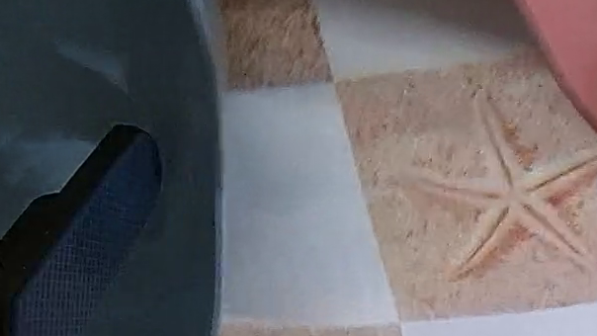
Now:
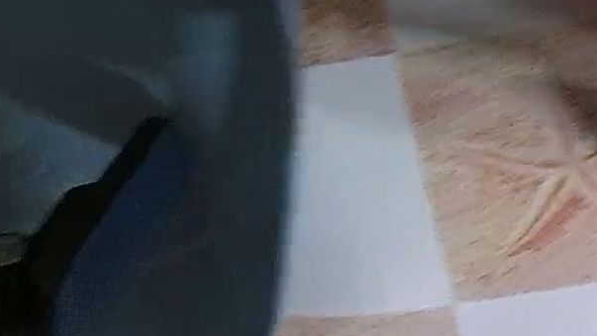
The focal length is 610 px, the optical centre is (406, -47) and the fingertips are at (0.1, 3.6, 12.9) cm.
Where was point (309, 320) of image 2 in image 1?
[261, 330]
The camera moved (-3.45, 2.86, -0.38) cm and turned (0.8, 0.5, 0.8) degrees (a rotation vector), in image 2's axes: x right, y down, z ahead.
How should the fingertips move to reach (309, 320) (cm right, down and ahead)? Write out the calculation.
Same point in image 1: (261, 330)
Lens distortion: too large to triangulate
Depth by eye ≈ 13.7 cm
Right of the camera ≈ -2.5 cm
Down from the camera ≈ 9.6 cm
From the fingertips = (right, down, depth) - fingertips = (-2.5, 9.6, 13.7) - (0.1, 3.6, 12.9) = (-2.6, 6.0, 0.8) cm
Would closing now pinch that exact spot? no
